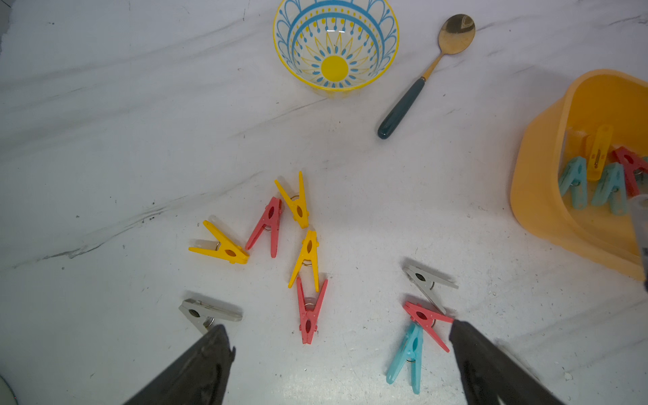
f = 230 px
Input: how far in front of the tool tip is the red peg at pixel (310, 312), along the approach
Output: 3.3 inches
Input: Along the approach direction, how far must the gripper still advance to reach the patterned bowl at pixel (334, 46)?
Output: 9.7 inches
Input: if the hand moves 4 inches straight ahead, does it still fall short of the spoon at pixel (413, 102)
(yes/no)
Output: yes
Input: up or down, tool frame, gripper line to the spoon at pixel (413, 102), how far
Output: up by 2.6 inches
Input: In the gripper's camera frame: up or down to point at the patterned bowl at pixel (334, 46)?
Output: up
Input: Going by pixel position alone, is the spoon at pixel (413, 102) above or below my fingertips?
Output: above
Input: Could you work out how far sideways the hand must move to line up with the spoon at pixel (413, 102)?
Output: right by 3.8 inches
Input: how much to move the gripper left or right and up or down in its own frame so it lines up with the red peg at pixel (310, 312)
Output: left by 0.8 inches, down by 3.6 inches
